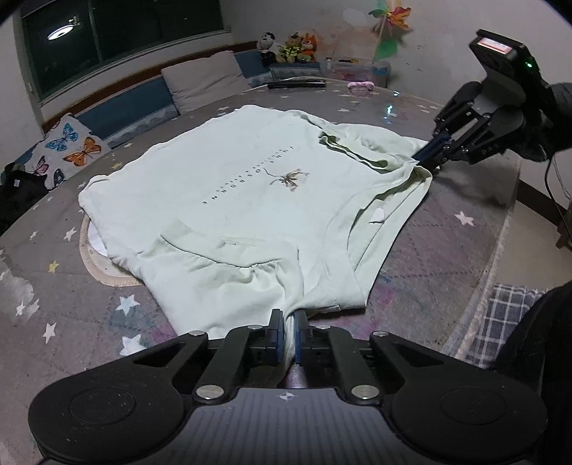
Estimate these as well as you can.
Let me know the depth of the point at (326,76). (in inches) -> Measured from the camera, the point at (326,76) is 59.5 inches away.
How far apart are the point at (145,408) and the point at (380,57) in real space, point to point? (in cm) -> The vector from the point at (145,408) to the point at (380,57) has a length of 182.1 centimeters.
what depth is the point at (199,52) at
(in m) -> The point at (199,52) lies at roughly 1.941 meters from the camera.
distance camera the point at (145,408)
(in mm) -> The z-distance from the camera to the point at (145,408) is 48 millimeters.
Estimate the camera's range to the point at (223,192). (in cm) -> Along the camera's viewing axis, the point at (223,192) is 28.6 centimeters out.
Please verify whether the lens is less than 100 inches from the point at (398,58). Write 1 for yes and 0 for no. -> 1
